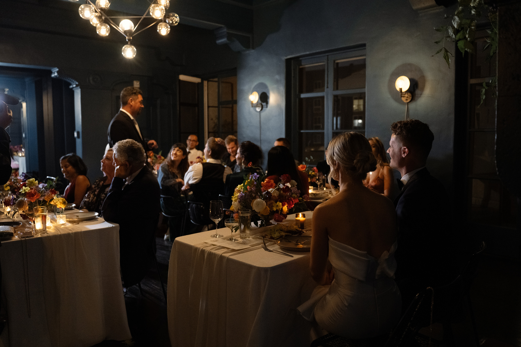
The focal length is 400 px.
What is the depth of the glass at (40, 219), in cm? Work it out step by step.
Endpoints: (40, 206), (40, 232)
True span ≈ 15.7 cm
Apparent span = 232 − 206 = 26 px
Distance from the camera = focal length × true span ÷ apparent span = 400 × 15.7 ÷ 26 = 241.5 cm
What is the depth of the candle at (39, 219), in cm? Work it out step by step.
Endpoints: (39, 206), (41, 232)
True span ≈ 15.5 cm
Apparent span = √((41 − 39)² + (232 − 206)²) = 26 px
Distance from the camera = focal length × true span ÷ apparent span = 400 × 15.5 ÷ 26 = 238.5 cm
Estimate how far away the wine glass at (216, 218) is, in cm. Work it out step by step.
Endpoints: (216, 200), (216, 237)
True span ≈ 21.8 cm
Apparent span = 237 − 200 = 37 px
Distance from the camera = focal length × true span ÷ apparent span = 400 × 21.8 ÷ 37 = 235.7 cm
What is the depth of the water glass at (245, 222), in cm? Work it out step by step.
Endpoints: (244, 209), (245, 238)
True span ≈ 16.5 cm
Apparent span = √((245 − 244)² + (238 − 209)²) = 29 px
Distance from the camera = focal length × true span ÷ apparent span = 400 × 16.5 ÷ 29 = 227.6 cm
